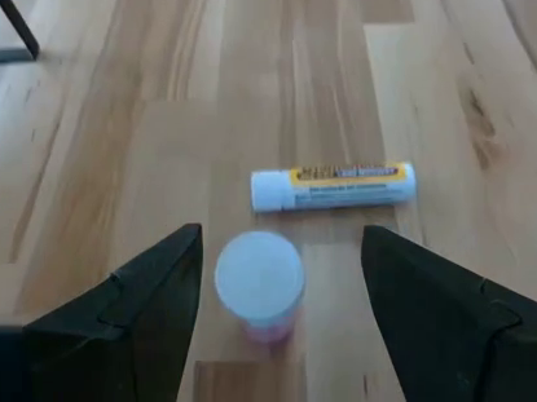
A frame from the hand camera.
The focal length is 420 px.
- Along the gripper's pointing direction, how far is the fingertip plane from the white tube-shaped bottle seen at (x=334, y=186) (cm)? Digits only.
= 7.8
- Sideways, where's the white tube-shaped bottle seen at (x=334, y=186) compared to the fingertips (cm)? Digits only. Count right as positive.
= 2.6
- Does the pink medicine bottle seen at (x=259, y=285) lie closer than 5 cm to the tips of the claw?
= yes
